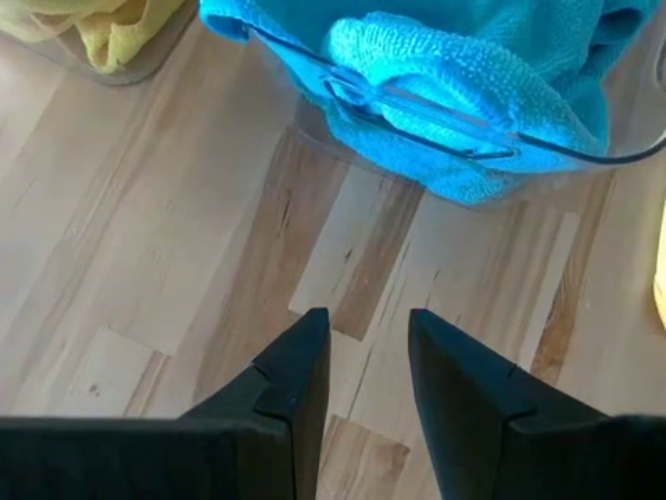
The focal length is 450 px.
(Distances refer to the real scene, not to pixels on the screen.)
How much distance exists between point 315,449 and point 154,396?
0.178 m

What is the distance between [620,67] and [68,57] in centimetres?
33.1

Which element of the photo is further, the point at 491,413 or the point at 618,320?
the point at 618,320

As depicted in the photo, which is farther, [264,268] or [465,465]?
[264,268]

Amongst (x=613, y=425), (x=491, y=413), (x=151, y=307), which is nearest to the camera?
(x=613, y=425)

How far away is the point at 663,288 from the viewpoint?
23.6cm

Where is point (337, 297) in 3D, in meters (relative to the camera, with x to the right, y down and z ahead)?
(0.003, 0.026, 0.241)

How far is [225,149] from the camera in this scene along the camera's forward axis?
0.256 metres

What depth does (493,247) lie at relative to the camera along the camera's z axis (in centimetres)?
24.7

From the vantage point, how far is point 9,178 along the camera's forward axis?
25.2 centimetres

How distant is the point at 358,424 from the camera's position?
0.229 metres

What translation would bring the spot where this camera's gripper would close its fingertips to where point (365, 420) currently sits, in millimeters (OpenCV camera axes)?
(6, 67, 120)

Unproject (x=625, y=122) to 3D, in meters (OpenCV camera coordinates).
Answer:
(0.172, -0.075, 0.263)

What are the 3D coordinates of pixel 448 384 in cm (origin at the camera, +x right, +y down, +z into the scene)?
(2.0, 2.3, 7.8)

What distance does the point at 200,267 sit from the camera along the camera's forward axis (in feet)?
0.799

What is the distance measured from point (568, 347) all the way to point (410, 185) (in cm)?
12.2

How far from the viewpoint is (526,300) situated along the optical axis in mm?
242

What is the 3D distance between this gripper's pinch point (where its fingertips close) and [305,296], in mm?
134

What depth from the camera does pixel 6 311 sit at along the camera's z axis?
0.238 m

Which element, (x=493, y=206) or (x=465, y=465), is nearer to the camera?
(x=465, y=465)

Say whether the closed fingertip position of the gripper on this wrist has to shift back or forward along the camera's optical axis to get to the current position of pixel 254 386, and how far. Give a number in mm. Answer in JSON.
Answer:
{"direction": "back", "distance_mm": 42}

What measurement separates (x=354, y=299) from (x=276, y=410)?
18.2 centimetres

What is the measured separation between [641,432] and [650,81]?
308mm

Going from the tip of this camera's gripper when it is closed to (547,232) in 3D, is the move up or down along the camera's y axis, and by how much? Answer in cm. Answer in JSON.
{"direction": "up", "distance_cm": 3.0}

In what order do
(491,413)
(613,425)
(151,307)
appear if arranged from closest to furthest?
(613,425), (491,413), (151,307)

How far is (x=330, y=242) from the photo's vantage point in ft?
0.810

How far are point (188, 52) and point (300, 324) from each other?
0.233 metres
